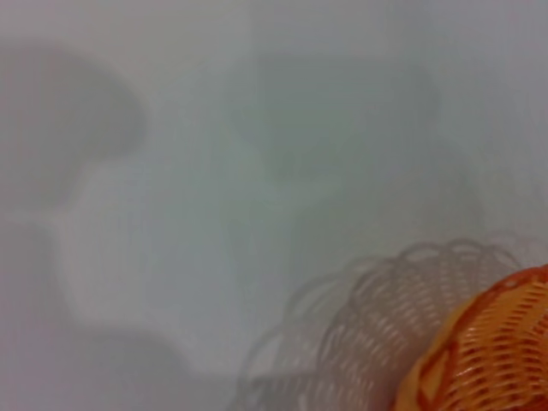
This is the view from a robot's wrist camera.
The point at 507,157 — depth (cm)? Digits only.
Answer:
29.7
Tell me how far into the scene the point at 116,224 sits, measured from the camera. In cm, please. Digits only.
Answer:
17.3
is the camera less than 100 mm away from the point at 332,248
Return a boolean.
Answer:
false
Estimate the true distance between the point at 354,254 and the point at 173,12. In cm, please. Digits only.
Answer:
12.2
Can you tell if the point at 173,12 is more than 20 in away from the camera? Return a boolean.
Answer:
false
